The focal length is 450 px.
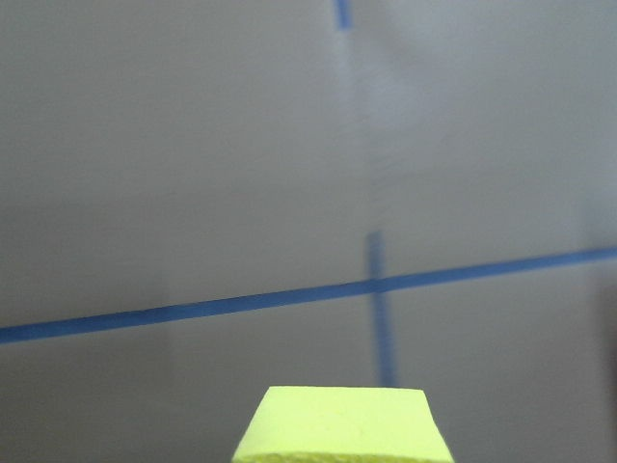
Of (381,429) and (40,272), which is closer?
(381,429)

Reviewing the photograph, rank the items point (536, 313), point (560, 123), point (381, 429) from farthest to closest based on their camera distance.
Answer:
point (560, 123) → point (536, 313) → point (381, 429)

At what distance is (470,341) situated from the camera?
0.307m

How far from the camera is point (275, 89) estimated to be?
1.033ft

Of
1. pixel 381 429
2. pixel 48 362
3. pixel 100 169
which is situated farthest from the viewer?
pixel 100 169

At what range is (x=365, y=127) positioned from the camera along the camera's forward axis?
1.054 ft

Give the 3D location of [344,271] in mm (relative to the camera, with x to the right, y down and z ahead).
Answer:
(24, 25, 301)

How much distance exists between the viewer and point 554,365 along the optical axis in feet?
1.030

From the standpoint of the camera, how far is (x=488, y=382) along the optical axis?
0.305m

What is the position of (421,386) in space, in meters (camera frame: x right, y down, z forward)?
(0.075, 0.101, 0.296)

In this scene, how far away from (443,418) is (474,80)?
0.246 meters

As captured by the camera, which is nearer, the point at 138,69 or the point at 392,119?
the point at 138,69

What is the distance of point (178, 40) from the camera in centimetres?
31.0

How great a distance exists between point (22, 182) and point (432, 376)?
0.290 m

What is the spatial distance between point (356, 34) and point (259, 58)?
0.075 metres

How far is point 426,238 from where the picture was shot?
0.314 meters

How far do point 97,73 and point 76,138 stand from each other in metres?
0.047

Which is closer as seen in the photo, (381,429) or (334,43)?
(381,429)

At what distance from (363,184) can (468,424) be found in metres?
0.176

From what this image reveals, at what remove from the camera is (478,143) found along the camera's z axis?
1.095ft

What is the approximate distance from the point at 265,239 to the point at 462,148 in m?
0.161

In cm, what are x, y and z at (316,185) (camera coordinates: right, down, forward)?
(0.5, -3.3, 30.8)

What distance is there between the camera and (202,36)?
1.027 ft
